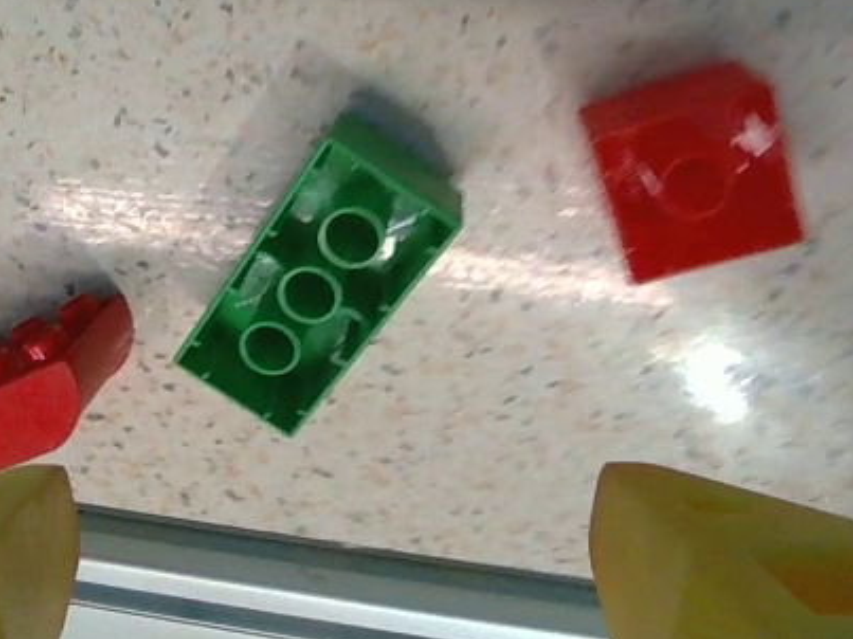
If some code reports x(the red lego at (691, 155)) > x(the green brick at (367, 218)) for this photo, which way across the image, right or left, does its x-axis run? Right.
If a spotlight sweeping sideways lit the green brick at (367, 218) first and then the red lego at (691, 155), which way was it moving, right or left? Right.
